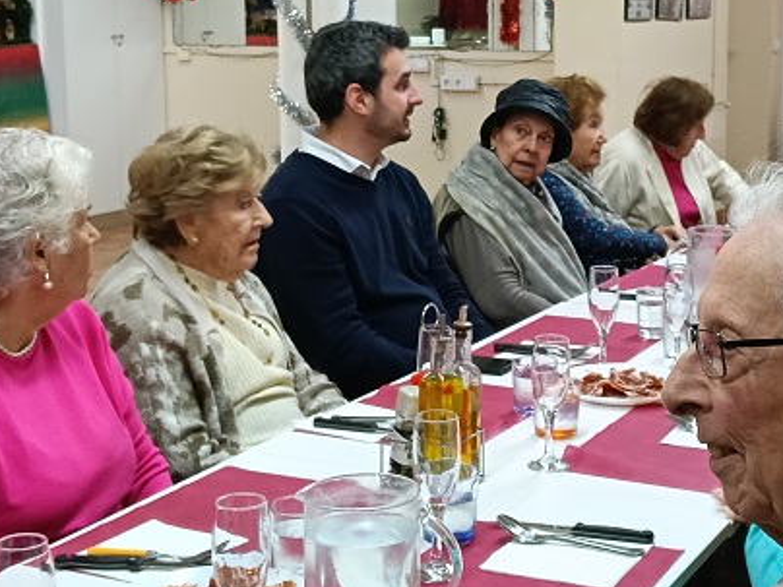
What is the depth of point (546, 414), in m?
2.151
